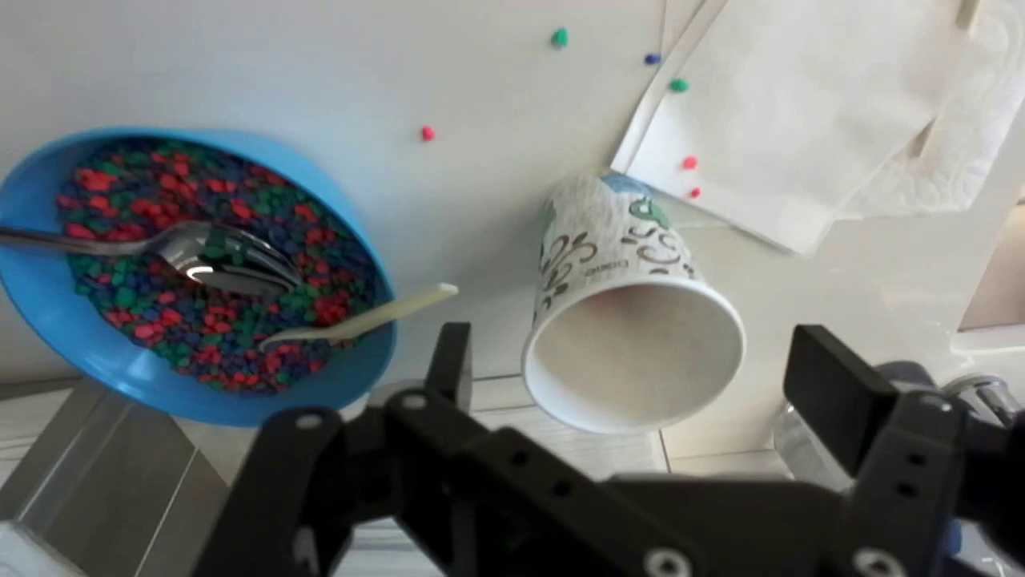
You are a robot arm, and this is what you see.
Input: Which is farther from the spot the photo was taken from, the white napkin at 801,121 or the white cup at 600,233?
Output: white napkin
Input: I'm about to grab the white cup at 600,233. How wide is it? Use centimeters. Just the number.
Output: 8.1
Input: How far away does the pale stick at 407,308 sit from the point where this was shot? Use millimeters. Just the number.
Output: 258
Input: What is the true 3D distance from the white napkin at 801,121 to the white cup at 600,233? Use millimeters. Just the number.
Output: 128
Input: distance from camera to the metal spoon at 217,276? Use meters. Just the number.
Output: 0.289
